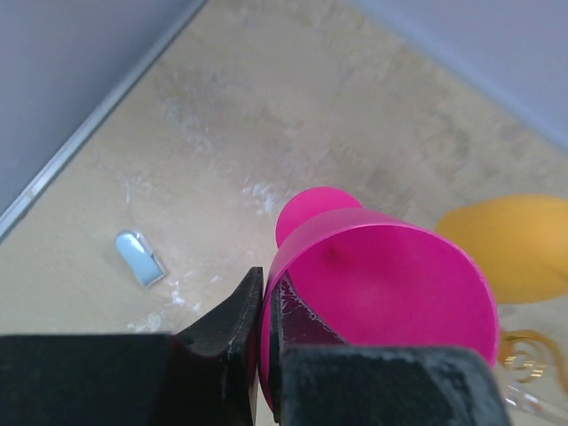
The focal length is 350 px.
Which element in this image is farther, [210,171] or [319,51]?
[319,51]

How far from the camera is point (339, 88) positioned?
501 millimetres

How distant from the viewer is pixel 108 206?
401 mm

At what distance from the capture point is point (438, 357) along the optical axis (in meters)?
0.032

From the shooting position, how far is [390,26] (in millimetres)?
547

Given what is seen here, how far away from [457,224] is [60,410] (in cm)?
27.6

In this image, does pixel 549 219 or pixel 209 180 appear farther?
pixel 209 180

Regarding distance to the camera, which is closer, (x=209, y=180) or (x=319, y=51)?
(x=209, y=180)

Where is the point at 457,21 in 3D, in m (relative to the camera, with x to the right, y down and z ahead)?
(0.255, -0.293, 0.515)

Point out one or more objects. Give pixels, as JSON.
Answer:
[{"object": "pink glass", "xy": [382, 284]}]

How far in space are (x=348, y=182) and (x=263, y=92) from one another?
170mm

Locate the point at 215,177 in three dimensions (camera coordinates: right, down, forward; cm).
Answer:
(-9.2, -4.9, 43.5)

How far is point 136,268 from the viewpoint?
0.360 m

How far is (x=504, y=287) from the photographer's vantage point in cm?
23.5

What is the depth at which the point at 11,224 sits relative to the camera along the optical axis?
381 millimetres

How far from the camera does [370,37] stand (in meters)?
0.533

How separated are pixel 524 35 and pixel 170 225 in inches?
21.75

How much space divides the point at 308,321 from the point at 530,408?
55.3 centimetres
